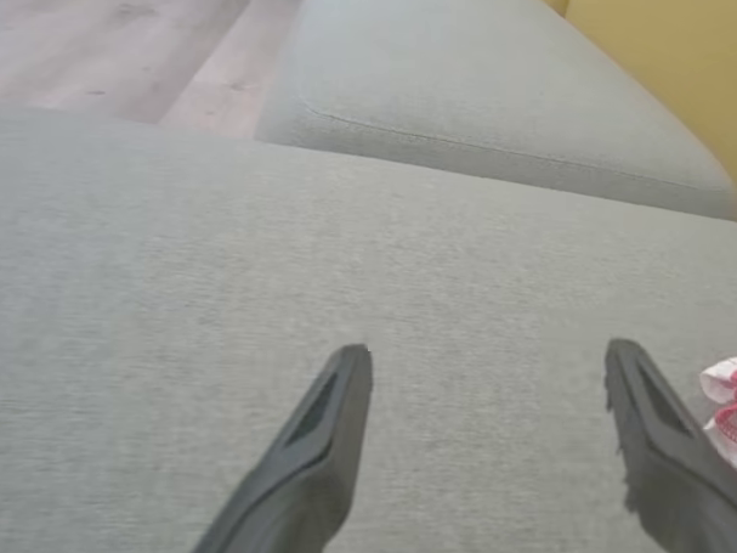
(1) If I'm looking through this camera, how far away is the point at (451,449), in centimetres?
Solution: ~21.4 cm
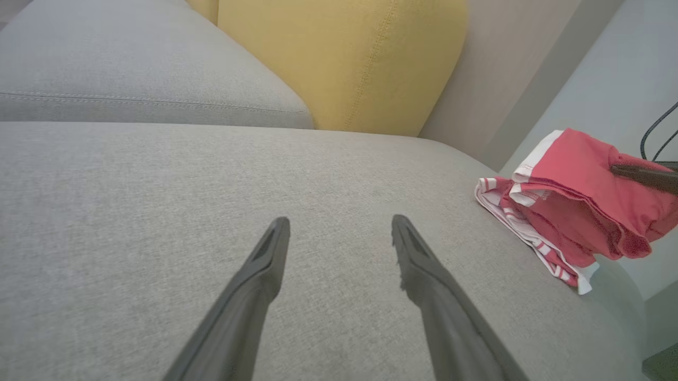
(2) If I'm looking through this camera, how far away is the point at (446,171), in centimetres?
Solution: ~41.6 cm
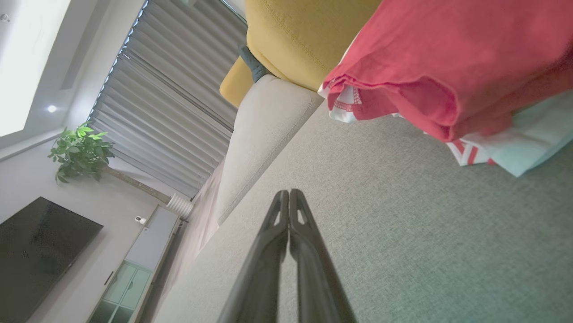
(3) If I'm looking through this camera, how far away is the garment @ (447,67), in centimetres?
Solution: ~9.7 cm
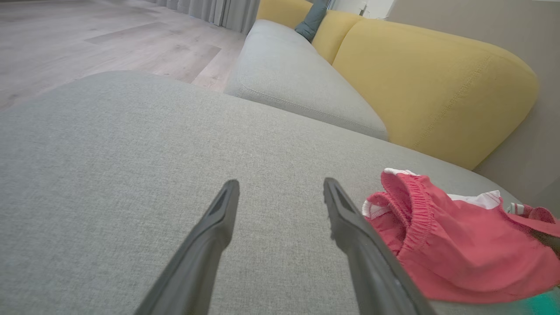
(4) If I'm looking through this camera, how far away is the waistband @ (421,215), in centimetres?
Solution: ~20.2 cm
